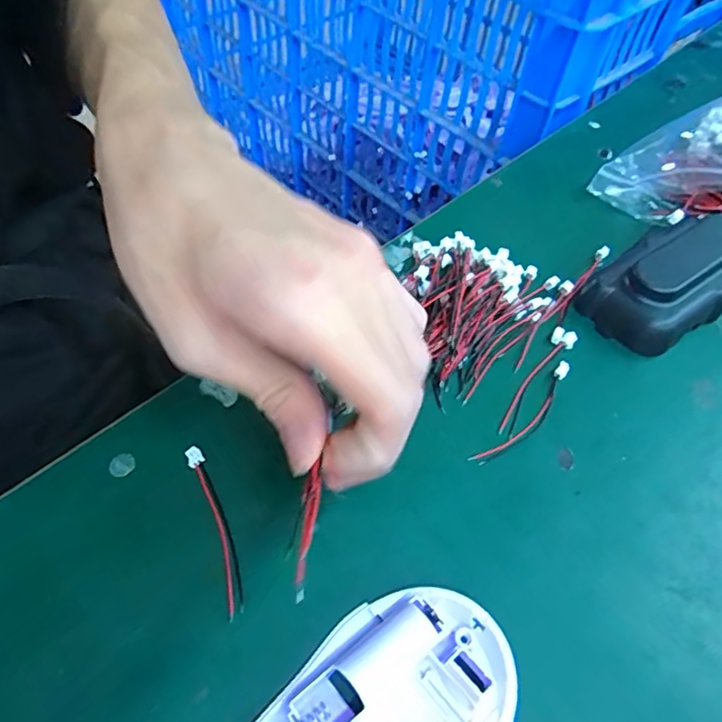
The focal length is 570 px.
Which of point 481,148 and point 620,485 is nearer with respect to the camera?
point 620,485

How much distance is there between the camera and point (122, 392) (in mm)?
318

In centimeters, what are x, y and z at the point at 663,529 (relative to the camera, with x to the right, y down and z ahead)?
(12.2, 6.8, 23.0)

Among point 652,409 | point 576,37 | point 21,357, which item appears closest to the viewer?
point 652,409

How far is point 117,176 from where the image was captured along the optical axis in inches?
7.60

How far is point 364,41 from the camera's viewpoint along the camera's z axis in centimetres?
56.0

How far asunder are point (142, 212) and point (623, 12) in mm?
417

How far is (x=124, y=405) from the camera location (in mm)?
316

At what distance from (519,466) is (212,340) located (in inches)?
5.48

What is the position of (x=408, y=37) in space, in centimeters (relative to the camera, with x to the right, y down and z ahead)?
(4.3, -29.2, 52.5)

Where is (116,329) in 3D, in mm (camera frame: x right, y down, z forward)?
(-140, -18, 324)

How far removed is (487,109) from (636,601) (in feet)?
1.395

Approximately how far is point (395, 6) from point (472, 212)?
0.267 meters

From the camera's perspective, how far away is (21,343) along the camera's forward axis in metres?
0.305

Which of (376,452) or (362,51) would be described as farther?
(362,51)

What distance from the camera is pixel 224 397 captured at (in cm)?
25.6

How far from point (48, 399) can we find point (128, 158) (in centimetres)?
16.8

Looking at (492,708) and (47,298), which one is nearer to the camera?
(492,708)

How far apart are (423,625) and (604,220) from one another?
27.1cm

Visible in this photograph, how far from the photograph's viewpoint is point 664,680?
195 millimetres

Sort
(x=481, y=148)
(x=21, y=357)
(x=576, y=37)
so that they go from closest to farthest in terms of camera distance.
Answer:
(x=21, y=357) < (x=576, y=37) < (x=481, y=148)

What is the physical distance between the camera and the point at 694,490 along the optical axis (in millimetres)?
239

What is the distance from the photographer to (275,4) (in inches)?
24.84
